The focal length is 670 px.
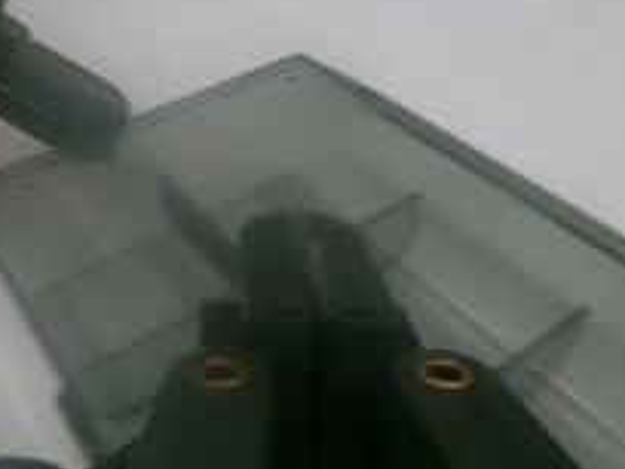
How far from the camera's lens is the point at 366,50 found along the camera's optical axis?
33.2 centimetres

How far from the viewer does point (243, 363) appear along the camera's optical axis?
0.237ft

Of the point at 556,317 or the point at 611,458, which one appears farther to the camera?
the point at 556,317

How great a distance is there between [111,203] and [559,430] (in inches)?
6.51

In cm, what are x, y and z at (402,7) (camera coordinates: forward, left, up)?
(36.9, -4.8, 12.2)

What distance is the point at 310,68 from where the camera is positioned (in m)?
0.318

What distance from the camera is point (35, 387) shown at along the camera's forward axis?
0.604 feet

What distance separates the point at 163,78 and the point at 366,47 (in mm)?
100

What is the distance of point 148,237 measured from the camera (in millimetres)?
231

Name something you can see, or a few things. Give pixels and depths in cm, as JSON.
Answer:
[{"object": "box", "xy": [543, 295], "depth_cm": 21.3}]

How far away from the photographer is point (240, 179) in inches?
10.06

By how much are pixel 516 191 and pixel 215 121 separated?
0.409ft

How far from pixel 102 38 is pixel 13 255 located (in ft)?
0.537

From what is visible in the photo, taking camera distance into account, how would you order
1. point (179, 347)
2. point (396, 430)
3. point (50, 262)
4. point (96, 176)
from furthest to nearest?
1. point (96, 176)
2. point (50, 262)
3. point (179, 347)
4. point (396, 430)

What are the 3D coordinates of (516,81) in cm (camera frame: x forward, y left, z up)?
(31.0, -9.0, 6.8)

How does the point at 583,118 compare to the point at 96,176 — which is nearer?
the point at 96,176

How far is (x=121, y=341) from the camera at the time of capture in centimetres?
19.6

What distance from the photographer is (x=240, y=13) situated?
0.365 m
